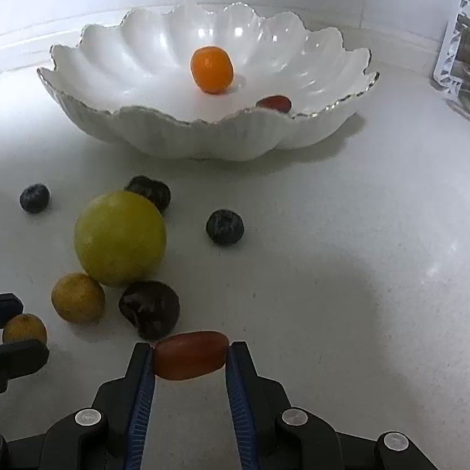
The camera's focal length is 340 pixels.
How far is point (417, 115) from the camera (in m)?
0.298
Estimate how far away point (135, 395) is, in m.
0.090
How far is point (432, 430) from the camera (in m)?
0.126
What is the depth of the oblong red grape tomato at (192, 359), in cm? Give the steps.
Actual span: about 1.6 cm
Edges: (189, 332), (194, 377)
Span in the image = sqrt((194 - 189)^2 + (377 - 332)^2) = 45 px
Distance from the camera = focal length * actual span / span in the image = 340 * 1.6 / 45 = 12.1 cm
